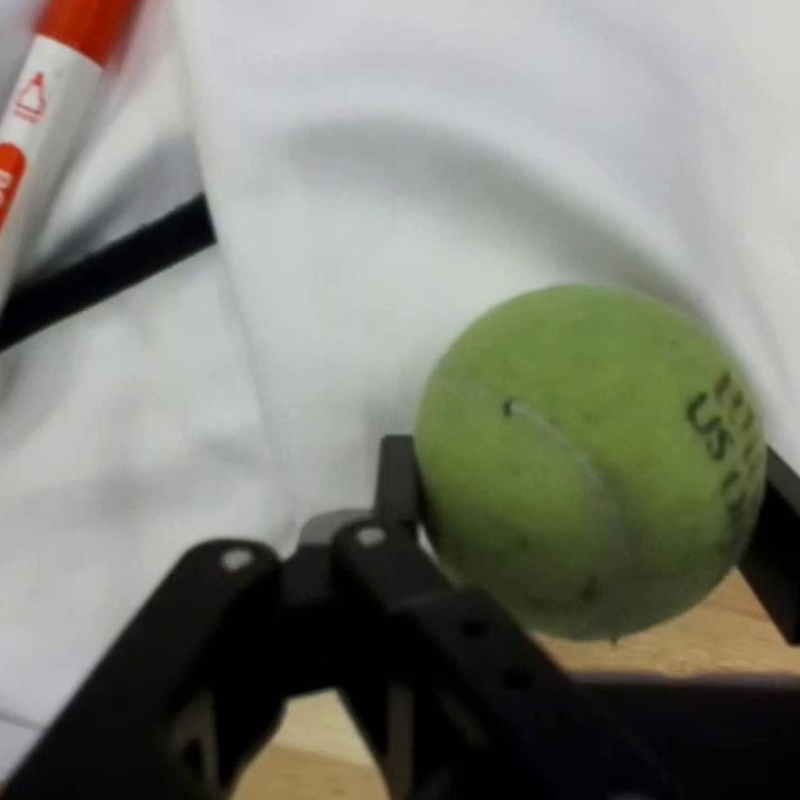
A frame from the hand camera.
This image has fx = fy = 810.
1. Wider than 3.1 centimetres? I mean the tennis ball.
A. No
B. Yes
B. Yes
2. How far from the camera would you say the white cloth is?
A. 19.1 centimetres
B. 31.1 centimetres
C. 11.7 centimetres
D. 7.1 centimetres
A. 19.1 centimetres
3. Camera-to-tennis ball range?
A. 3.5 centimetres
B. 6.5 centimetres
C. 22.0 centimetres
D. 11.9 centimetres
D. 11.9 centimetres
